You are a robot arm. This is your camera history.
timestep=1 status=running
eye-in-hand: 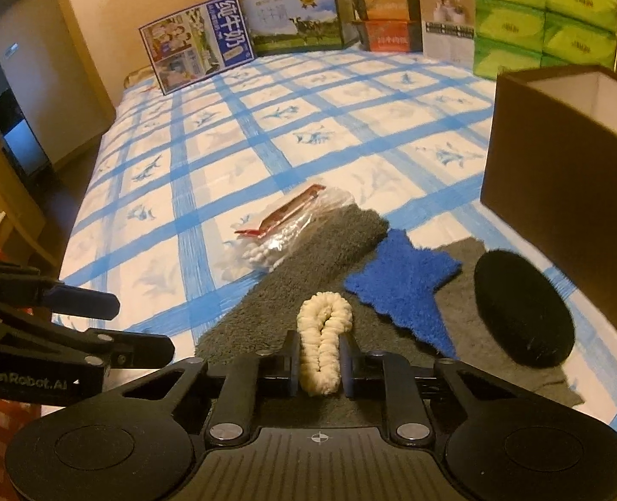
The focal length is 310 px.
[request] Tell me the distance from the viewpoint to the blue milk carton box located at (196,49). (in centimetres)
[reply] 69.7
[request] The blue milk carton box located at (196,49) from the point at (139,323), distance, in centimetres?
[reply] 77.5
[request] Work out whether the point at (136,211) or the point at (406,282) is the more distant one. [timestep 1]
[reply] point at (136,211)
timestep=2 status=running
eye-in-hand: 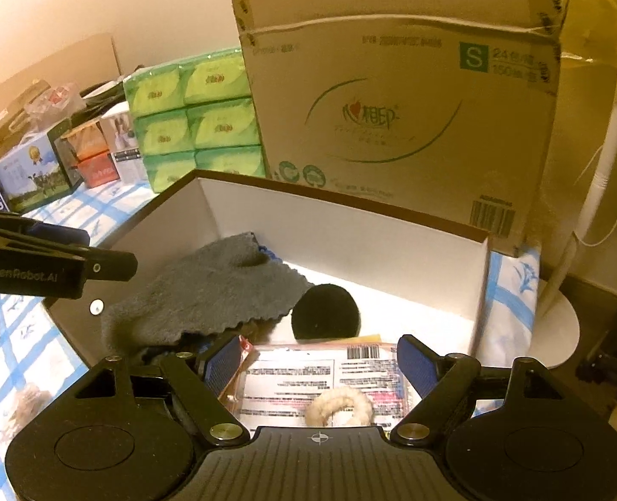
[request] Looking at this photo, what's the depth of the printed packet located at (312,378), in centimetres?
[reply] 24.3
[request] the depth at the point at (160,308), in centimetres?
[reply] 28.4
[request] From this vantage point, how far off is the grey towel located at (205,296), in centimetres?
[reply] 31.4
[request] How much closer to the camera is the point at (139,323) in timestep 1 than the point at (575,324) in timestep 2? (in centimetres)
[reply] 45.6
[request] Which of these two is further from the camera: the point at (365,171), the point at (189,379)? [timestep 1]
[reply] point at (365,171)
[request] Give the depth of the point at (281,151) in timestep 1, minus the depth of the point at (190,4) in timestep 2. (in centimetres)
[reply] -56.5
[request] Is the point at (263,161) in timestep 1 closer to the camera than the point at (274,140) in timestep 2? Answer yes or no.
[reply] yes
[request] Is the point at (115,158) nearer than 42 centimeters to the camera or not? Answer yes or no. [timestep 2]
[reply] no
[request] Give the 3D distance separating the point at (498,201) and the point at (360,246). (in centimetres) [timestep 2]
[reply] 17.5
